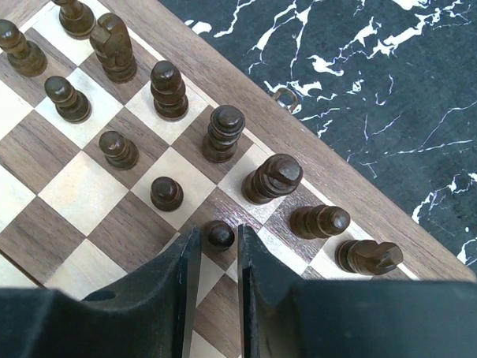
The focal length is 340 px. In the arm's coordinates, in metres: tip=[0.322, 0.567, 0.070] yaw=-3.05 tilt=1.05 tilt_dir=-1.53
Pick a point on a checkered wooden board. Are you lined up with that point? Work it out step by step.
Checkered wooden board: pixel (24, 216)
Where the gripper would land if lowered straight down: (216, 234)
Error right in the picture ≈ -0.090 m
Error up in the picture ≈ 0.008 m
Picture right, in the arm's axes = (cos(yaw), sin(yaw)) = (cos(-3.05), sin(-3.05)) = (-0.996, -0.091)
Picture up, in the arm's axes = (-sin(yaw), cos(yaw)) = (0.091, -0.996)
Move = error right · picture right + error up · picture up = -0.090 · (-0.996, -0.091) + 0.008 · (0.091, -0.996) = (0.090, 0.000) m
Goal = tip + move = (0.322, 0.567) + (0.090, 0.000) = (0.412, 0.567) m
Length of the move = √(0.090² + 0.000²) = 0.090 m
Lined up (within 0.02 m)? 0.090 ≥ 0.02, so no
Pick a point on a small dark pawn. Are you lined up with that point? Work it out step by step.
Small dark pawn: pixel (27, 58)
Where the gripper would land if lowered straight down: (216, 234)
Error right in the picture ≈ -0.088 m
Error up in the picture ≈ 0.079 m
Picture right, in the arm's axes = (cos(yaw), sin(yaw)) = (cos(-3.05), sin(-3.05)) = (-0.996, -0.091)
Picture up, in the arm's axes = (-sin(yaw), cos(yaw)) = (0.091, -0.996)
Move = error right · picture right + error up · picture up = -0.088 · (-0.996, -0.091) + 0.079 · (0.091, -0.996) = (0.095, -0.071) m
Goal = tip + move = (0.322, 0.567) + (0.095, -0.071) = (0.417, 0.496) m
Length of the move = √(0.095² + (-0.071)²) = 0.119 m
Lined up (within 0.02 m)? 0.119 ≥ 0.02, so no
